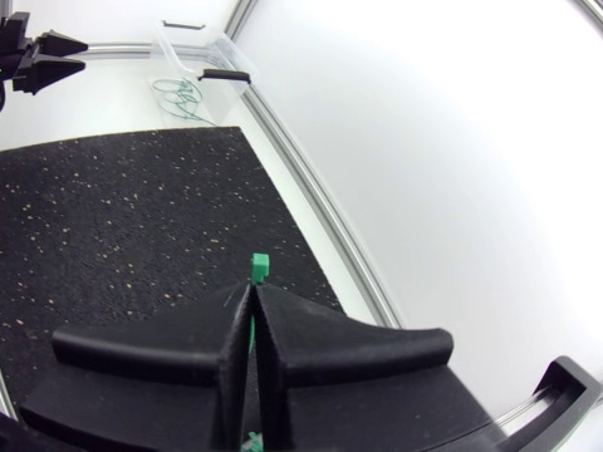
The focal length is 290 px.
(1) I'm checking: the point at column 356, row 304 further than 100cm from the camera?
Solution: no
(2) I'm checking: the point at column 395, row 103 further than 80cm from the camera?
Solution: no
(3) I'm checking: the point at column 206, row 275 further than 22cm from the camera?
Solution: yes
